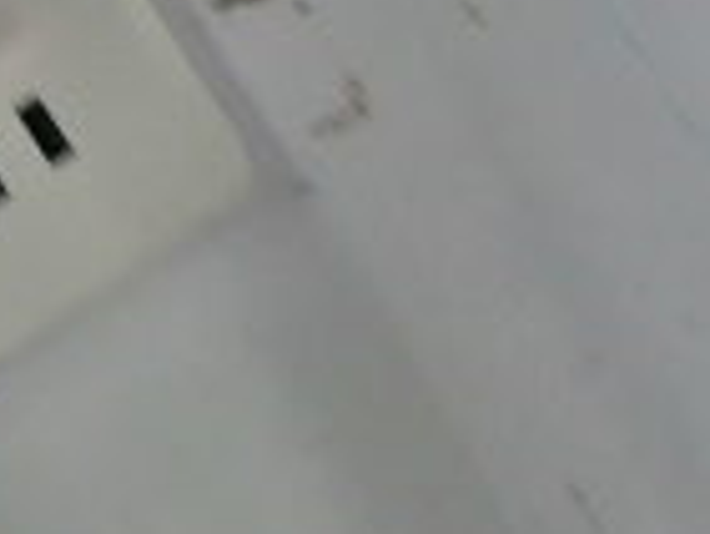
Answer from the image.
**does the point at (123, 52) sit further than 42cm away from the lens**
No

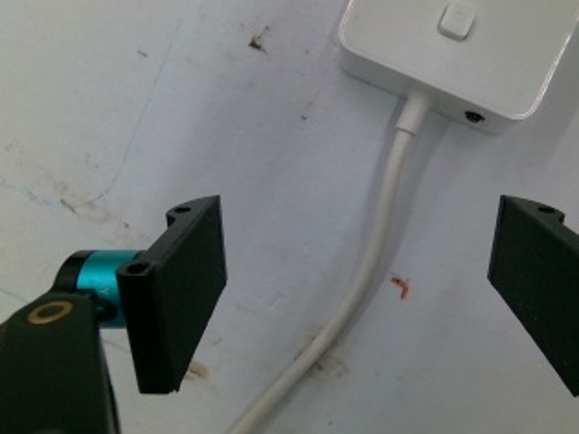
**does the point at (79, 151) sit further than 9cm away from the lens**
Yes

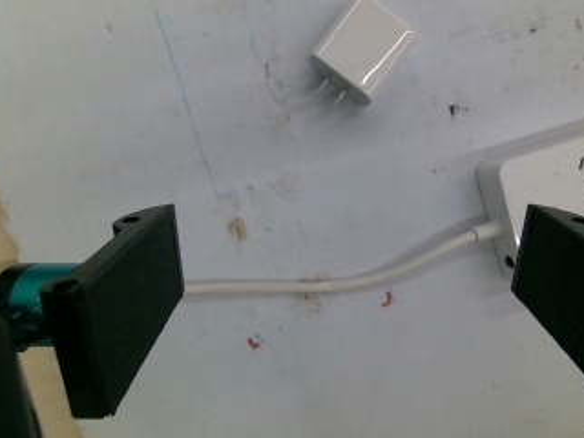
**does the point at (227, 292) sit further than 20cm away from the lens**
Yes

